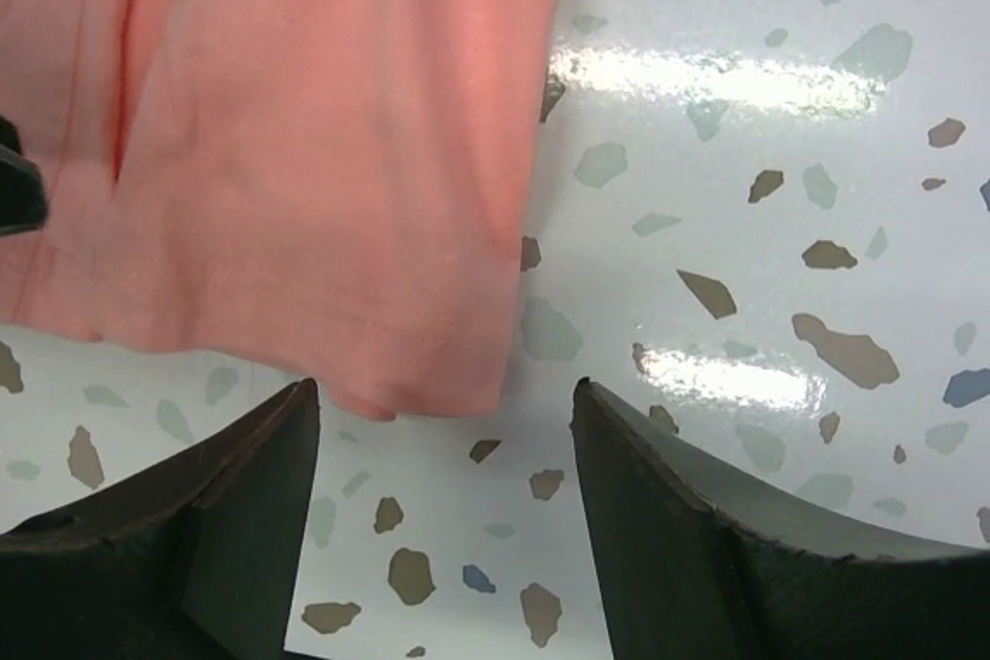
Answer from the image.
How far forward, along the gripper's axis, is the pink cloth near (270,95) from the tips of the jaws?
0.072 metres
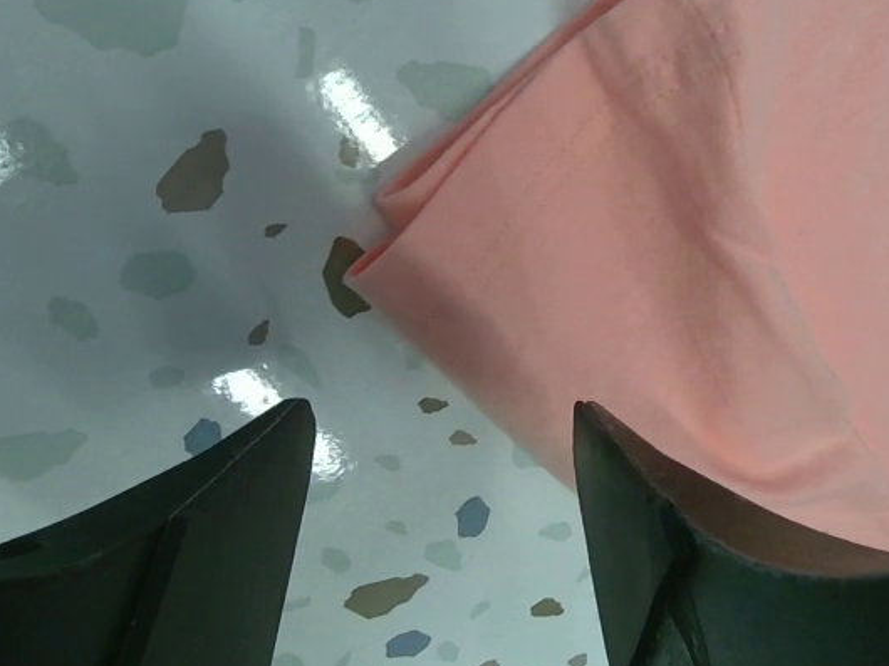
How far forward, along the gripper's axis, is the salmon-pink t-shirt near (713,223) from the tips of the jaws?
0.046 metres
